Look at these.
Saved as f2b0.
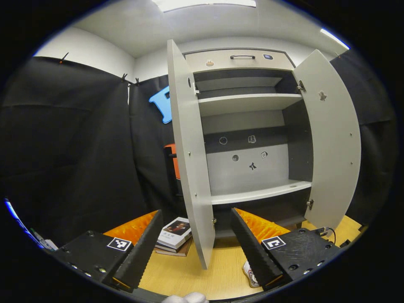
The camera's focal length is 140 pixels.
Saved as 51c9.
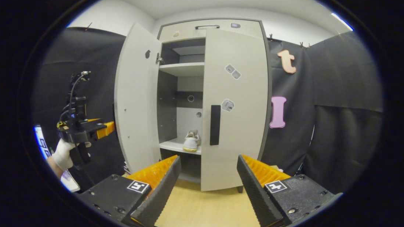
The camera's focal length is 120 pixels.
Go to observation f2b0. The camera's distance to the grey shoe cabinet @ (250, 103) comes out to 530 mm.
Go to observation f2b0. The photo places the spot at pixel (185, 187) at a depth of 228 mm.
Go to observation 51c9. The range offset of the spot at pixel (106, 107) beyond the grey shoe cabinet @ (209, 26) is 217 mm.
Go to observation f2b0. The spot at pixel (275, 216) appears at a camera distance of 519 mm.
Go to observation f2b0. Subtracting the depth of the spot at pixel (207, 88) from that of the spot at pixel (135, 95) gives 286 mm.
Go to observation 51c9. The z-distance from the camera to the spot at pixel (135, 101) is 370 mm.
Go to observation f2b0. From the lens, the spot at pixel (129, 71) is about 1227 mm away.
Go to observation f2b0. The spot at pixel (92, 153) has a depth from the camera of 584 mm.
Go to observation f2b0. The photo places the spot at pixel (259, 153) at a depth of 665 mm.
